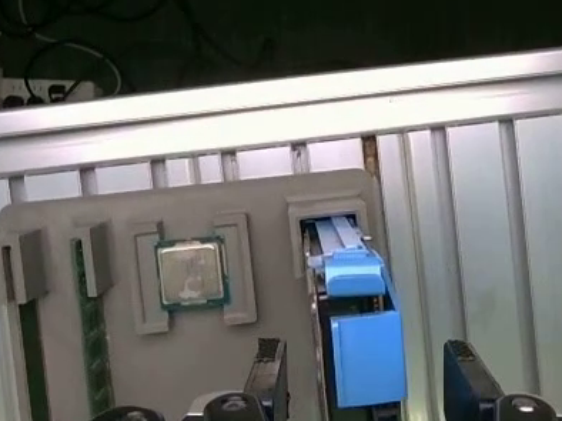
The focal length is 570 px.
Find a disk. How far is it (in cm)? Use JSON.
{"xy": [355, 328], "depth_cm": 16.2}
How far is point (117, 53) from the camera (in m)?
1.130
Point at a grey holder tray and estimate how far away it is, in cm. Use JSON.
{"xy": [60, 224], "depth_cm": 30.6}
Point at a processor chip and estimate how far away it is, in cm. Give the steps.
Position in the image: (188, 273)
Edge pixels: (158, 276), (226, 269)
Span in the image = sqrt((226 - 158)^2 + (276 - 269)^2) = 68 px
True span ≈ 3.6 cm
Distance from the camera = focal length * true span / span in the image = 570 * 3.6 / 68 = 30.2 cm
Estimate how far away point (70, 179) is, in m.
0.313
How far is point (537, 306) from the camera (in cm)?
32.7
